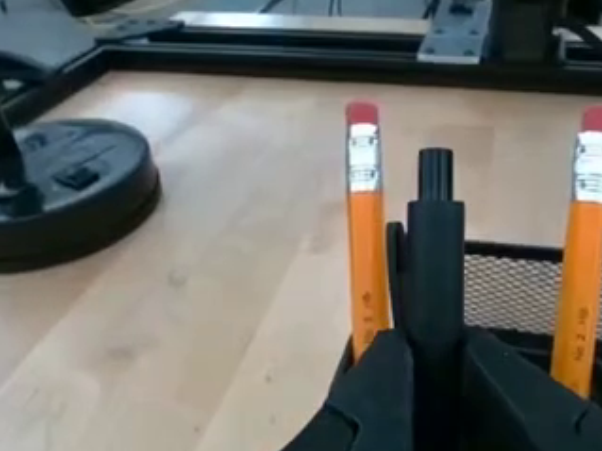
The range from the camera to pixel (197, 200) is 37 cm.
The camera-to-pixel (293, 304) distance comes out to 29 cm.
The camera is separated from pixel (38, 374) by 27 cm.
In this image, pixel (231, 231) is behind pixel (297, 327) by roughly 7 cm.
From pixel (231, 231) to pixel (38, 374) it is 12 cm.
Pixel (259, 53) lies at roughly 53 cm from the camera.
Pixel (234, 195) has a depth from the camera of 38 cm.
